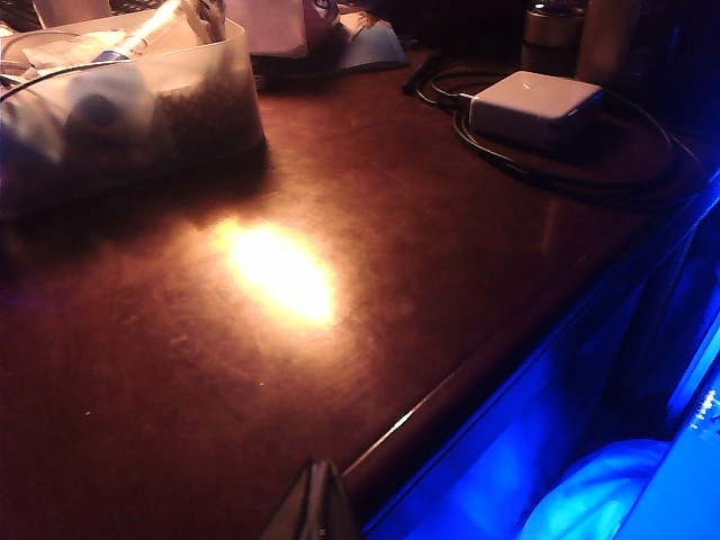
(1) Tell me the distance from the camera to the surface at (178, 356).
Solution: about 9.8 inches
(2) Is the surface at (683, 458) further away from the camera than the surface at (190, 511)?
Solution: yes
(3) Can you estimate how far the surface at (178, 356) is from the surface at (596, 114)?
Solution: about 14.6 inches
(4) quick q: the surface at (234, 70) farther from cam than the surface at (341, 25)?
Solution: no
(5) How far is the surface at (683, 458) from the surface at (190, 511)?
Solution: about 10.7 inches
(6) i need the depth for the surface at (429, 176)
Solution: about 14.7 inches
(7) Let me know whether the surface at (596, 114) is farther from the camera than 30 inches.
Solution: no
